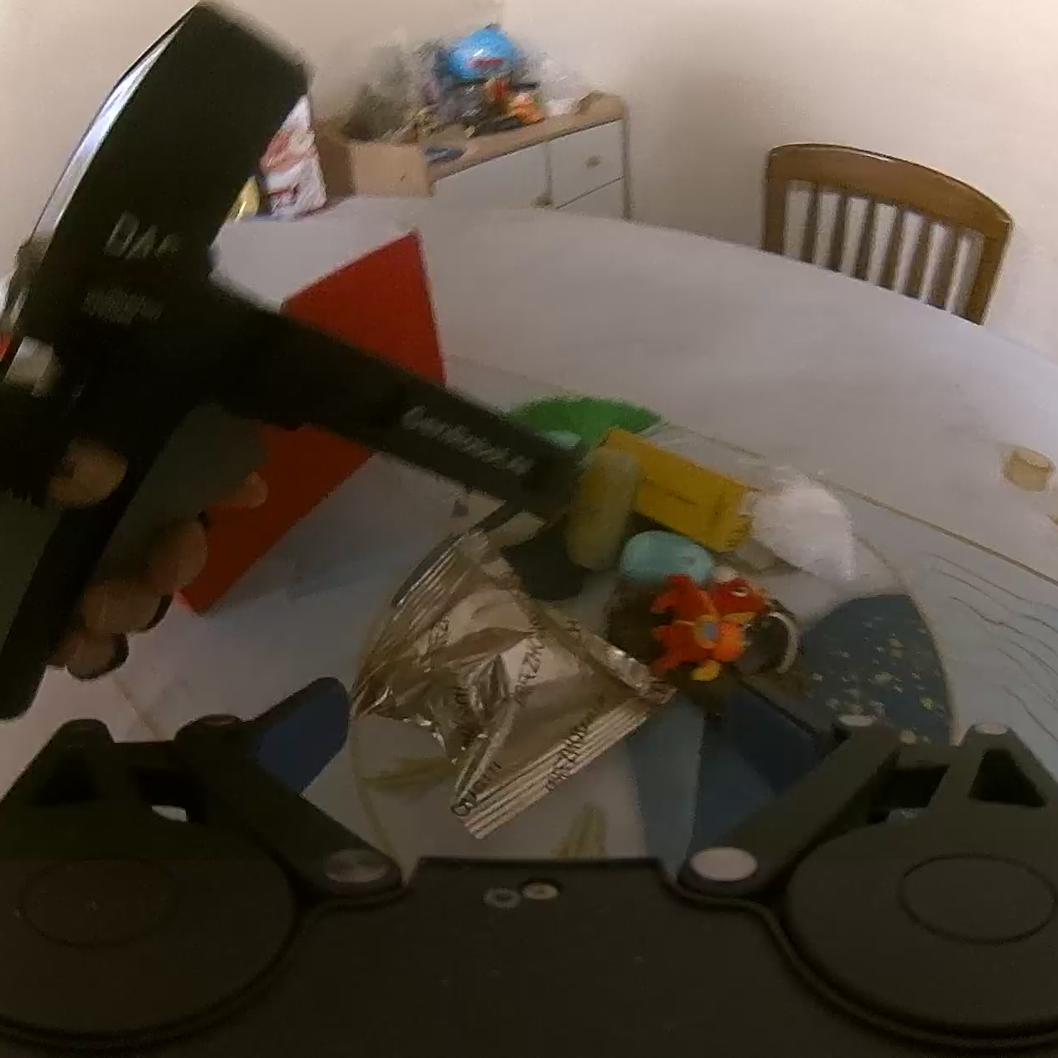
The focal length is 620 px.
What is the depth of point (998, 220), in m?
0.70
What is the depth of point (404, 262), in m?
0.30
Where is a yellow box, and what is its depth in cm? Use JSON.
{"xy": [702, 503], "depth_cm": 25.1}
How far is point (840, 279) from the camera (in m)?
0.47
